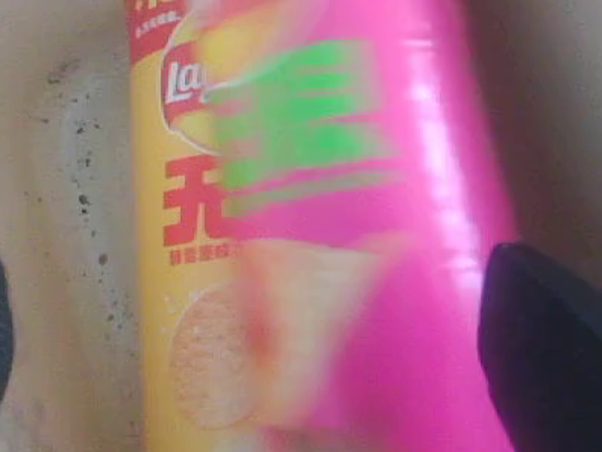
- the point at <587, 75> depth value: 179 mm
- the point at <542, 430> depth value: 100 mm
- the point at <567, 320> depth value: 97 mm
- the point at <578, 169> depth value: 192 mm
